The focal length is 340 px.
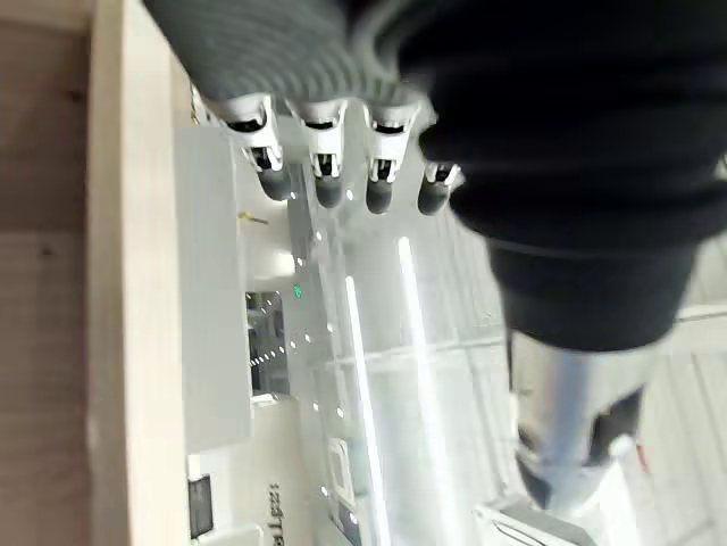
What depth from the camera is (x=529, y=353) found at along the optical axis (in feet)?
0.270

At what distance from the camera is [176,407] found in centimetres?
14.1

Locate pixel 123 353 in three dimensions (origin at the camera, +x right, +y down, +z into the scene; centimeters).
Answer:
(-9.1, 2.5, 12.6)

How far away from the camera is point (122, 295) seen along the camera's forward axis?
5.11 inches

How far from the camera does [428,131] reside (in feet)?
0.206

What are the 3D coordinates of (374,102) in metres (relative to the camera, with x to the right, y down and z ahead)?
(0.000, -0.041, 0.078)

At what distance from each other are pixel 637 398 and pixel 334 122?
0.131m

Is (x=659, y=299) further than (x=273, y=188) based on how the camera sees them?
No

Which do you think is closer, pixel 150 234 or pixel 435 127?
pixel 435 127

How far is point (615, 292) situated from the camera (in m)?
0.062

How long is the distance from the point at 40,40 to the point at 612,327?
279 millimetres

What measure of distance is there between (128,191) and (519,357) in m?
0.155

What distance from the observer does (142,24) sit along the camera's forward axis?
15.8cm

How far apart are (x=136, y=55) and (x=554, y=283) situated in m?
0.193

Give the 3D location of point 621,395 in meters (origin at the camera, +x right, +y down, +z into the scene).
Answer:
(0.069, 0.031, 0.094)

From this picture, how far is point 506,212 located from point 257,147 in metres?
0.090

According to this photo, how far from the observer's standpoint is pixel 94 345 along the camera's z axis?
0.132m

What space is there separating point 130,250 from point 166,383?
0.054m

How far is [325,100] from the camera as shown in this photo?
7.6 centimetres

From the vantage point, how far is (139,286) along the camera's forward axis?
0.135m

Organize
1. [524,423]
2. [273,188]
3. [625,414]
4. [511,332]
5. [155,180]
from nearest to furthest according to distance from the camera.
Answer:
[511,332] → [625,414] → [524,423] → [155,180] → [273,188]

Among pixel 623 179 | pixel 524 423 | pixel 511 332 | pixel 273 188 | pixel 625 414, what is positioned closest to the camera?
pixel 623 179

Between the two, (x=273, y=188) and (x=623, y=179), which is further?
(x=273, y=188)
